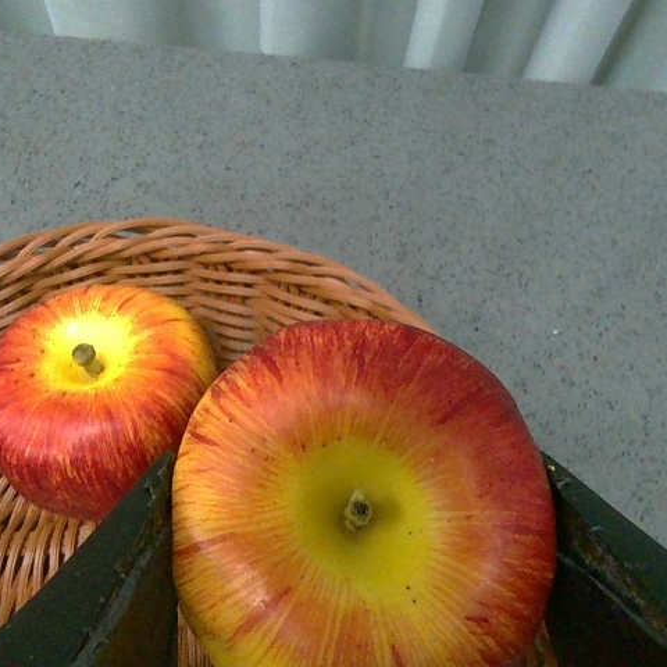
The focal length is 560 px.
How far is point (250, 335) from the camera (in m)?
0.206
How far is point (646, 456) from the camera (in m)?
0.232
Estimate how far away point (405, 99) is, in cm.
36.1
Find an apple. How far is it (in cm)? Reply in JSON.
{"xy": [364, 510], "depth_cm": 8.0}
